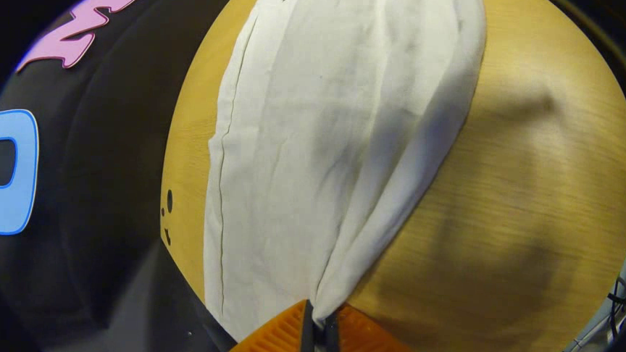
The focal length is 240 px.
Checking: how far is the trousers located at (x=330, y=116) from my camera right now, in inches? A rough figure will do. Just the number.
6
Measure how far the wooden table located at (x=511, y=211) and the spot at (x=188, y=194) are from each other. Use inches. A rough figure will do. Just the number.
16
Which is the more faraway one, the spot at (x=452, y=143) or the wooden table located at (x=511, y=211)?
spot at (x=452, y=143)
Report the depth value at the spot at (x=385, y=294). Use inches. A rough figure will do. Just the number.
4
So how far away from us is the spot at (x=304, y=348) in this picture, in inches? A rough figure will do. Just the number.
3
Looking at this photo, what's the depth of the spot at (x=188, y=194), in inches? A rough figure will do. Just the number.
13
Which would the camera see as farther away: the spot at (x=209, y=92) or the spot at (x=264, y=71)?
spot at (x=209, y=92)
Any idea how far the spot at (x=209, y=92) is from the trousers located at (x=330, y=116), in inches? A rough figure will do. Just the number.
11
